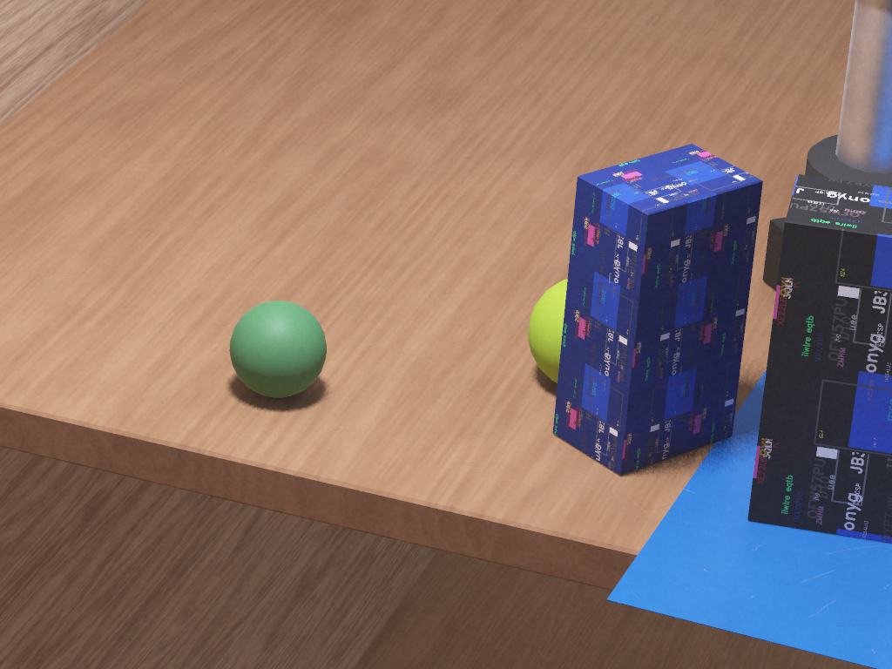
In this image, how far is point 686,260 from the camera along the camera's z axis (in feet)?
6.872

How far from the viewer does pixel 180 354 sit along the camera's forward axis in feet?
7.318

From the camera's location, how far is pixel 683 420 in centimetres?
215.0

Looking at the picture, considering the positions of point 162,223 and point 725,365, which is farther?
point 162,223

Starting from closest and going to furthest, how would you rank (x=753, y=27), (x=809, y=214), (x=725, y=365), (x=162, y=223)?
(x=809, y=214) → (x=725, y=365) → (x=162, y=223) → (x=753, y=27)

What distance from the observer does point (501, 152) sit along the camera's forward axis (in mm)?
2534

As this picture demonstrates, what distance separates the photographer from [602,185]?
2.087 m

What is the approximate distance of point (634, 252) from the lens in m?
2.074

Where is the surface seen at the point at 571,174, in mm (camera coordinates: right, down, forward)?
(85, -109, 2510)

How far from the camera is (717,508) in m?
2.107

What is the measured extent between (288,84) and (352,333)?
388 mm

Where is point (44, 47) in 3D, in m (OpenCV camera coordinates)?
(-0.279, -0.200, 2.559)

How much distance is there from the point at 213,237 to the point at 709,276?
40.5 cm

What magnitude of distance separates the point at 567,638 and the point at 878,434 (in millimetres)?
1711

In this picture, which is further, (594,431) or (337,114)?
(337,114)

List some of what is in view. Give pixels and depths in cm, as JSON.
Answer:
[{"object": "box", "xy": [656, 307], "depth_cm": 209.3}]

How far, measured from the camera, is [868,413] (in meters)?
2.051

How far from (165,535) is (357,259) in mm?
714
